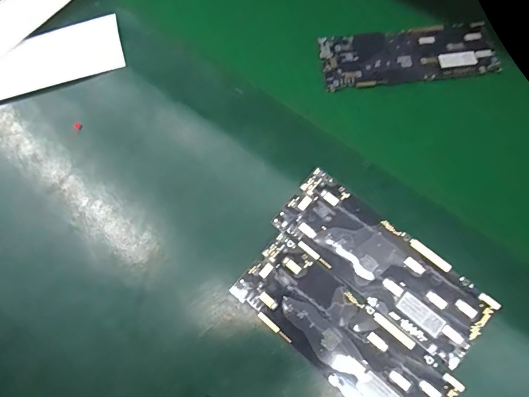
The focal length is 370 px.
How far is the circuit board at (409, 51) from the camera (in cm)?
26.1
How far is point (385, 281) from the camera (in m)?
0.206
